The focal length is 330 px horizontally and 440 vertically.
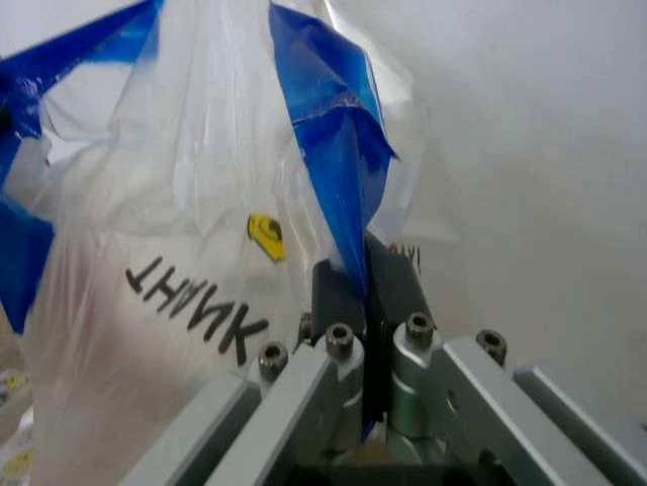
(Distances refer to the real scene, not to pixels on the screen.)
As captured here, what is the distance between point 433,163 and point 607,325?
0.27 m

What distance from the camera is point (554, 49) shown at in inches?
13.72

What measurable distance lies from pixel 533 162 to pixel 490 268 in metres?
0.12

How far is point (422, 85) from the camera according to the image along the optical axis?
0.41 meters

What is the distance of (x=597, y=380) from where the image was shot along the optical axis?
1.451ft

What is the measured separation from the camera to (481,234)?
442 mm

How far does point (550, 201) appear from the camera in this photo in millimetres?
397

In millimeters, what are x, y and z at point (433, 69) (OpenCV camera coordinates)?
(140, -160, 402)

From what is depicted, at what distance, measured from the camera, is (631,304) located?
0.40 m

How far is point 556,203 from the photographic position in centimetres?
39.4

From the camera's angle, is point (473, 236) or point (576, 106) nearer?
point (576, 106)

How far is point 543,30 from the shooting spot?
0.35 meters

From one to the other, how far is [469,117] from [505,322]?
226 millimetres

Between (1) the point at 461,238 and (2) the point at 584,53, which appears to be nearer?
(2) the point at 584,53

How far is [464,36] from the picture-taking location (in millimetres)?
378

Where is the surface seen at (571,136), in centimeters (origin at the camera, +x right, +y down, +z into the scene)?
(28.6, -9.1, 36.7)

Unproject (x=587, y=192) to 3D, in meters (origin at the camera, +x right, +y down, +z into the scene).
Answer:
(0.314, -0.044, 0.378)

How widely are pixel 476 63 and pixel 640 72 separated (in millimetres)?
153

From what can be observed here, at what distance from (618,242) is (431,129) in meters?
0.24

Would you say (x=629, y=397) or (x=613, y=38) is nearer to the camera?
(x=613, y=38)

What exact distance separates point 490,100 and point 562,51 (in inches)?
2.93
